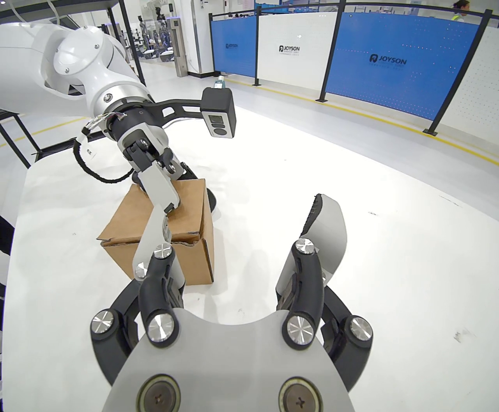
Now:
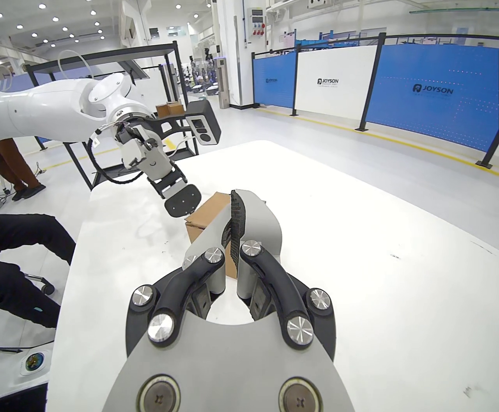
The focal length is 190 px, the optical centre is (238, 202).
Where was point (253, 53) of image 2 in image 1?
[211, 14]
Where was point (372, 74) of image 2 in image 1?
[333, 42]
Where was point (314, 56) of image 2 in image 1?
[275, 21]
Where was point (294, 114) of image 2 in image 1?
[256, 83]
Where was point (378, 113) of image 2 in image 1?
[337, 84]
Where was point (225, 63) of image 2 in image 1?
[179, 24]
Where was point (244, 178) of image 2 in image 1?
[212, 146]
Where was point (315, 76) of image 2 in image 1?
[277, 42]
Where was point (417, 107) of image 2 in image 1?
[373, 77]
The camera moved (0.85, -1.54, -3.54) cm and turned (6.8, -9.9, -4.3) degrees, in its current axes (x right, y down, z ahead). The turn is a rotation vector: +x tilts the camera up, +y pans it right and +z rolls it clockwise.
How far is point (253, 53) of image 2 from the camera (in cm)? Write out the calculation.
Match in image 1: (211, 14)
Lens distortion: too large to triangulate
Estimated depth: about 341.6 cm
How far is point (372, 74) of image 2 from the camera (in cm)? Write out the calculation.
Match in image 1: (333, 42)
Lens distortion: too large to triangulate
Estimated depth: about 204.3 cm
